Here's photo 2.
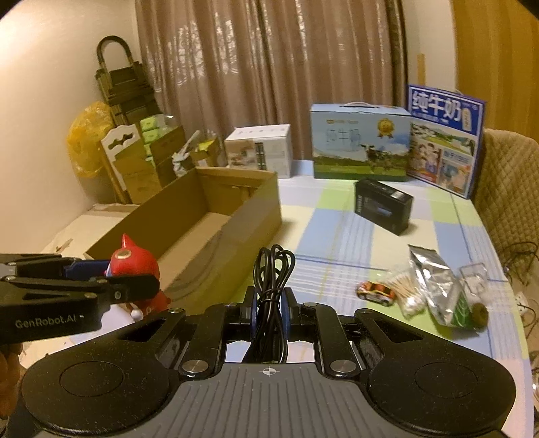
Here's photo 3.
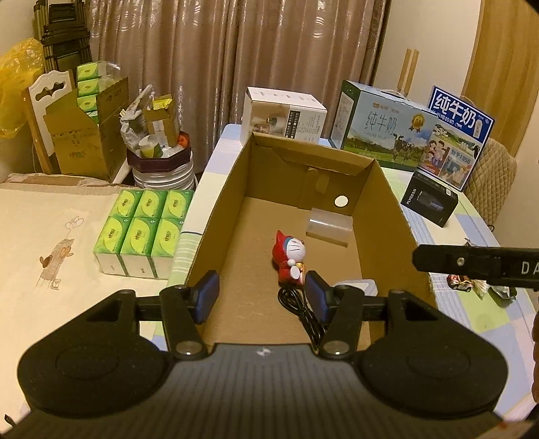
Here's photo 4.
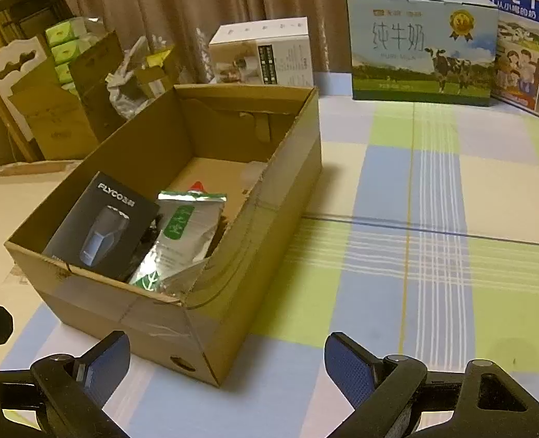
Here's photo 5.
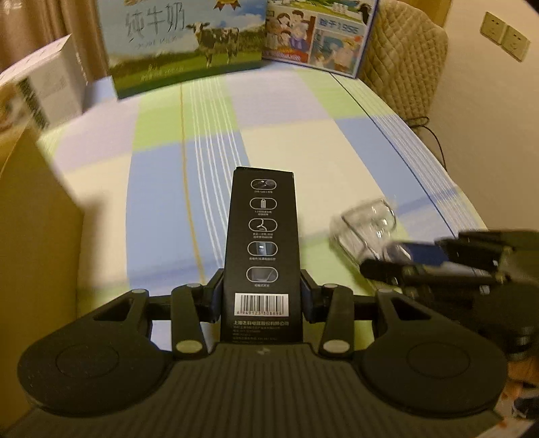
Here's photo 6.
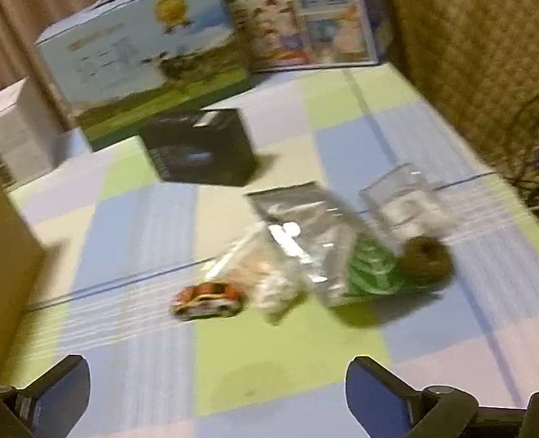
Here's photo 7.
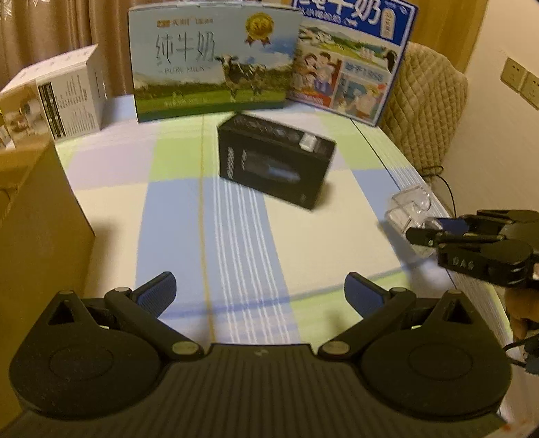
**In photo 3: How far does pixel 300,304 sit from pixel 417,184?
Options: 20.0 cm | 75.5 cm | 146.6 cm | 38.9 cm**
38.9 cm

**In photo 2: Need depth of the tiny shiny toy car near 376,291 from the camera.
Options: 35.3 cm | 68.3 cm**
35.3 cm

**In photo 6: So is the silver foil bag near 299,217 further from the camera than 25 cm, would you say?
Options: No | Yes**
Yes

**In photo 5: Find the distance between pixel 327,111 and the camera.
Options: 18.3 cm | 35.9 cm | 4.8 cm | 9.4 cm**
35.9 cm

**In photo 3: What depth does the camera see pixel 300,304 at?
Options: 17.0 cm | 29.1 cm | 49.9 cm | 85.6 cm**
29.1 cm

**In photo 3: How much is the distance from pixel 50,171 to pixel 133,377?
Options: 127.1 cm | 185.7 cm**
127.1 cm

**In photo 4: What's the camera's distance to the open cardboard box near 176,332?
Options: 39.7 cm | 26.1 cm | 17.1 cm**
26.1 cm

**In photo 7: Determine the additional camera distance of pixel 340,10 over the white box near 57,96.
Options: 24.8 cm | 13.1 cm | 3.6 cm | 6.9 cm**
6.9 cm

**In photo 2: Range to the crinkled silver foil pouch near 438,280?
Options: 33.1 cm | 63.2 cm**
33.1 cm

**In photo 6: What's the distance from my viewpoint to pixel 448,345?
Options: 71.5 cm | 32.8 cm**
32.8 cm

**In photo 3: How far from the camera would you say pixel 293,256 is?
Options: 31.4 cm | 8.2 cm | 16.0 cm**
31.4 cm

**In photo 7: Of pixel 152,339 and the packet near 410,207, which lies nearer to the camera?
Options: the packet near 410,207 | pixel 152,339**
pixel 152,339

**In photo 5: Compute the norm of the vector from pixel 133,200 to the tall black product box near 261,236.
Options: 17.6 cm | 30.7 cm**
17.6 cm

